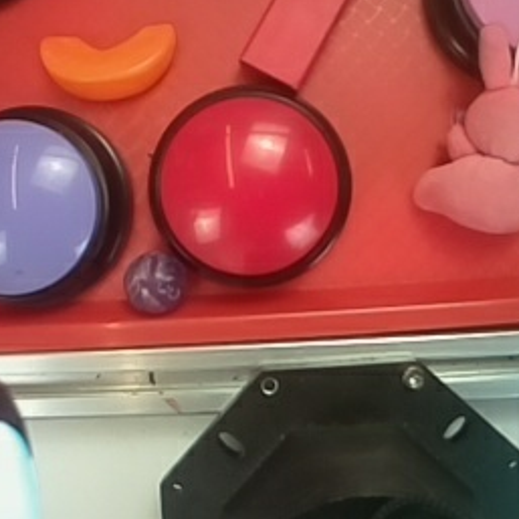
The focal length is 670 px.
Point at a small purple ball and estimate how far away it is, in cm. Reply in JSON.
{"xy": [156, 281], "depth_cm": 27.6}
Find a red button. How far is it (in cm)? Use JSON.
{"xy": [251, 182], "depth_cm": 26.4}
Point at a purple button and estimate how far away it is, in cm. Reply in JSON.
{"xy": [15, 209], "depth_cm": 25.8}
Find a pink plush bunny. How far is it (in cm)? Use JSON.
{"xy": [485, 156], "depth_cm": 26.9}
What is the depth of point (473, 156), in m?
0.271
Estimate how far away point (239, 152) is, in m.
0.265
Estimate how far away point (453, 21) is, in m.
0.281
